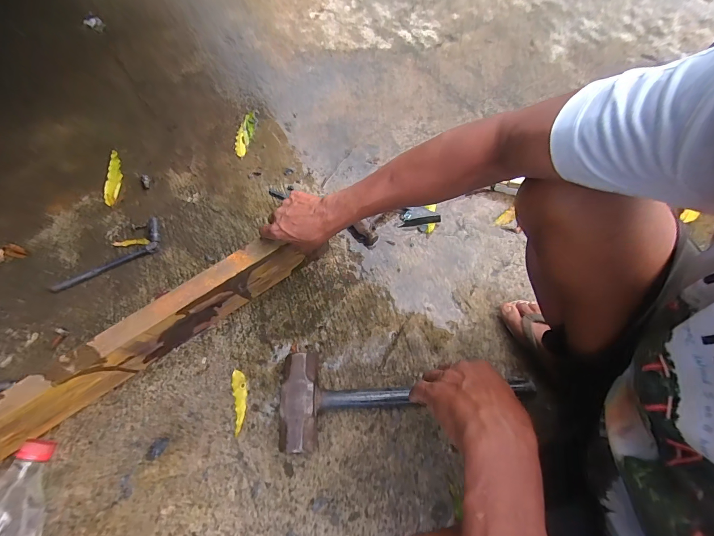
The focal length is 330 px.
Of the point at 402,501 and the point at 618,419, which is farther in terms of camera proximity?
the point at 402,501

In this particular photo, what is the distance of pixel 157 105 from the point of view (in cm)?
93.4

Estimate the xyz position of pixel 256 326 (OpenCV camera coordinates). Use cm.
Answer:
(-20.2, 11.9, 65.9)

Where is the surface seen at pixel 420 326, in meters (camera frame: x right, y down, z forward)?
(0.127, 0.118, 0.656)

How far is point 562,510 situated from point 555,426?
277mm

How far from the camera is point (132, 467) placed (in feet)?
1.83

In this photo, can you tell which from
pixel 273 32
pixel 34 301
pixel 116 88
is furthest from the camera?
pixel 273 32

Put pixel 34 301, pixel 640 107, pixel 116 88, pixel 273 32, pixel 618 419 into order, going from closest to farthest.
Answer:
1. pixel 640 107
2. pixel 618 419
3. pixel 34 301
4. pixel 116 88
5. pixel 273 32

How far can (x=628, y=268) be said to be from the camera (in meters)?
0.32

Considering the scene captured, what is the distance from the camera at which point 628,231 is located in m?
0.30

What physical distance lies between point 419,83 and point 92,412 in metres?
1.11

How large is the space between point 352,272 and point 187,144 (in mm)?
586

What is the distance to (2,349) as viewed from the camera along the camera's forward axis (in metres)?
0.64

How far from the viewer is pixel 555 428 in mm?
547

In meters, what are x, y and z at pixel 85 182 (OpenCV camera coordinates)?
(-0.684, -0.216, 0.824)

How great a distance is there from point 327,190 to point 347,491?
63.0 cm

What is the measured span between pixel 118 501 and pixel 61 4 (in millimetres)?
1616

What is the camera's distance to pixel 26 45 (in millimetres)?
1093

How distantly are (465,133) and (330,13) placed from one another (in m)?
1.09

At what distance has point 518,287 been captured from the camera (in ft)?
2.22

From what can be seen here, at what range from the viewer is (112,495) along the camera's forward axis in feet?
1.77

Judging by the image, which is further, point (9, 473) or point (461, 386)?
point (9, 473)

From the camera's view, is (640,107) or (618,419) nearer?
(640,107)
